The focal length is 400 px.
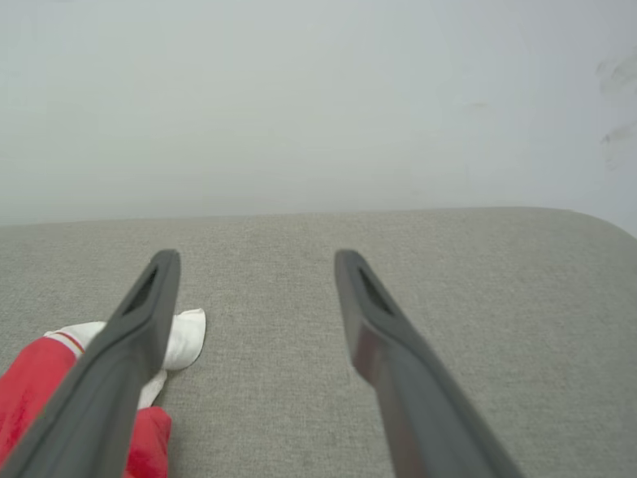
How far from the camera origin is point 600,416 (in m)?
0.264

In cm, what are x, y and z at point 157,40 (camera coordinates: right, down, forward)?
(-21.1, -26.3, 49.7)

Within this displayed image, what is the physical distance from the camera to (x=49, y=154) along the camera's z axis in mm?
568

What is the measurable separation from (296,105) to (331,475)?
1.519ft

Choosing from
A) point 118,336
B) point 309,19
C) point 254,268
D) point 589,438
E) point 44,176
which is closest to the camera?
point 118,336

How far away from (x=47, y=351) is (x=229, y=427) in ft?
0.399

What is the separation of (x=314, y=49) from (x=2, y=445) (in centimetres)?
51.7

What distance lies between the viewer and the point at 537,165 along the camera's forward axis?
2.083 feet

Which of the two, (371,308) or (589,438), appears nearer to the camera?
(371,308)

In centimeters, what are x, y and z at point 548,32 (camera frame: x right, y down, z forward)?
(28.4, -25.8, 53.8)

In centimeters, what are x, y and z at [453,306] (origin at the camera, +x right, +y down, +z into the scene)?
(10.5, 5.3, 33.5)

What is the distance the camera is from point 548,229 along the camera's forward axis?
17.79 inches

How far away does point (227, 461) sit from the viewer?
0.727 ft

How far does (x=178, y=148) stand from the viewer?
0.576 meters

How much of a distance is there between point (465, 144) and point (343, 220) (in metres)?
0.260

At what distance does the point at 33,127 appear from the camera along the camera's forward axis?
1.781 feet

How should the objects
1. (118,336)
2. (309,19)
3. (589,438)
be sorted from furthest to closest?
(309,19) > (589,438) > (118,336)

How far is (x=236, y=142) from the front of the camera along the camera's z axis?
579mm

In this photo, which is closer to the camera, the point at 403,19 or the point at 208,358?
the point at 208,358

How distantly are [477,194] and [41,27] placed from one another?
0.668 meters

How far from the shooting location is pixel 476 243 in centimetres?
41.6

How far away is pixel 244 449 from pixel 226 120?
452 mm

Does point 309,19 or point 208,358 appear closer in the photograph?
point 208,358
